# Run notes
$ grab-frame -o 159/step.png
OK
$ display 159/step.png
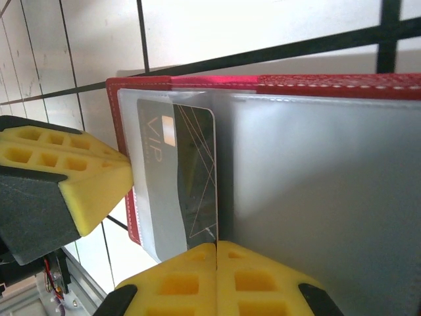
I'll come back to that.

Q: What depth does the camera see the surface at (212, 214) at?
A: about 10 cm
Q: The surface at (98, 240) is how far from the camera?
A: about 24 cm
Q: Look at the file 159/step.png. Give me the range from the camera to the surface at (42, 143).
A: about 13 cm
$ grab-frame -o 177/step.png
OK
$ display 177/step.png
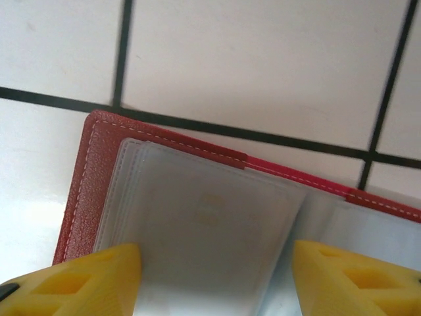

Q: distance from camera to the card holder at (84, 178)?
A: about 9 cm
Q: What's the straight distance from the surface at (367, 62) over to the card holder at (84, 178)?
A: about 11 cm
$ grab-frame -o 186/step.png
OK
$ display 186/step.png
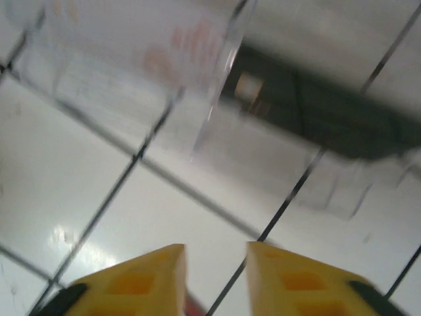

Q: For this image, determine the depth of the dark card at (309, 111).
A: about 17 cm
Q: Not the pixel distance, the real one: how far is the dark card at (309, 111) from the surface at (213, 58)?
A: about 7 cm
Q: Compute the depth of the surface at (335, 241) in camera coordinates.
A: about 18 cm
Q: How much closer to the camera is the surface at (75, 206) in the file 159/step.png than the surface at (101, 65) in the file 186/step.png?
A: 5 cm
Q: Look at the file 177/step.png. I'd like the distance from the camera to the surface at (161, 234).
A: about 9 cm
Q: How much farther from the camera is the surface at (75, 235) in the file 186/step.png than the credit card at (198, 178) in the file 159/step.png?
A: 7 cm
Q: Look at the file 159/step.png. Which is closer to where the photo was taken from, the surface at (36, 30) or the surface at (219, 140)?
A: the surface at (219, 140)
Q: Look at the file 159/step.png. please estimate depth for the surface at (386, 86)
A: about 6 cm
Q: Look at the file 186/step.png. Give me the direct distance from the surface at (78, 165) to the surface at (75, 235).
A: about 5 cm
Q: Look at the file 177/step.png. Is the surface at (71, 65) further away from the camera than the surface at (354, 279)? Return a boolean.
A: true
